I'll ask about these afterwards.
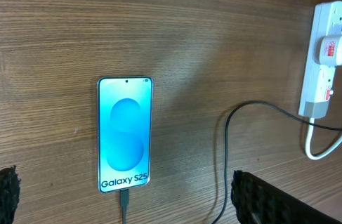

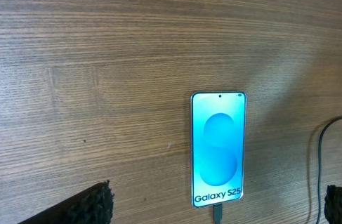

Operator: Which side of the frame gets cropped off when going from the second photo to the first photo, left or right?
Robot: Left.
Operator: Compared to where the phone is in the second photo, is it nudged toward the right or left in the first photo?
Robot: Left.
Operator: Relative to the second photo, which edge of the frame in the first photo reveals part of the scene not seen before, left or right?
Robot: Right.
